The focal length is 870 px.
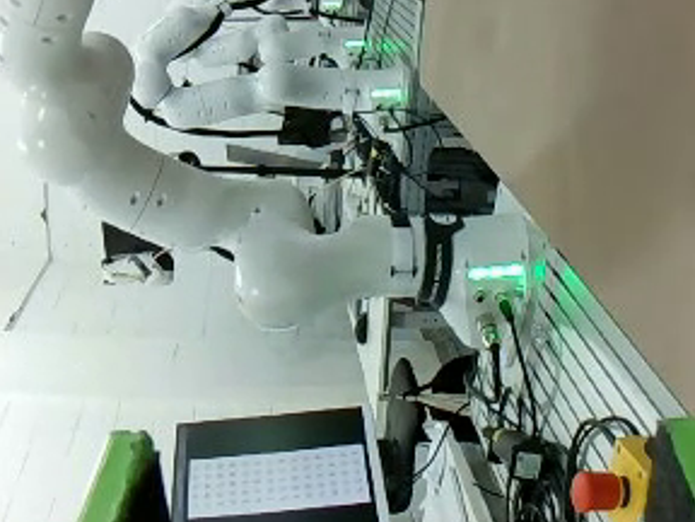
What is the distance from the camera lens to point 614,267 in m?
0.58

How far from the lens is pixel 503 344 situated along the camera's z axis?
1.19 m

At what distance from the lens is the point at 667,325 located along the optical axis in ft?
1.63

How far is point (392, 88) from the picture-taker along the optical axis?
90.07 inches

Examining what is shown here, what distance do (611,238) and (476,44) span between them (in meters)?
0.43

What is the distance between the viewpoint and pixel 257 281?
1.09m

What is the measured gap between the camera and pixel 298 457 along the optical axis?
152.1 cm

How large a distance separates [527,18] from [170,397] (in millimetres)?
3747

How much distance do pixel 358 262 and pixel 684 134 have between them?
26.45 inches

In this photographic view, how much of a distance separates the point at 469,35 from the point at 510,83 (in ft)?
0.60

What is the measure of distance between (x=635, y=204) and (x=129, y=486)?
1.562ft

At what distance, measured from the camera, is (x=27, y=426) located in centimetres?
388.4

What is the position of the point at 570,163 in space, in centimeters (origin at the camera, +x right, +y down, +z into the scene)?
(17.4, -7.6, 66.5)

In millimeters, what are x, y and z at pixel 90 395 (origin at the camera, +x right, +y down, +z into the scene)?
(-1276, 665, 4194)

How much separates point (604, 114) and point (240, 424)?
1149 millimetres

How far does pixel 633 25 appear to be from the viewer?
550mm

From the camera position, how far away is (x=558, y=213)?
27.00 inches

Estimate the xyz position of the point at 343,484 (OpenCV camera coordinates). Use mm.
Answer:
(-9, 379, 1460)
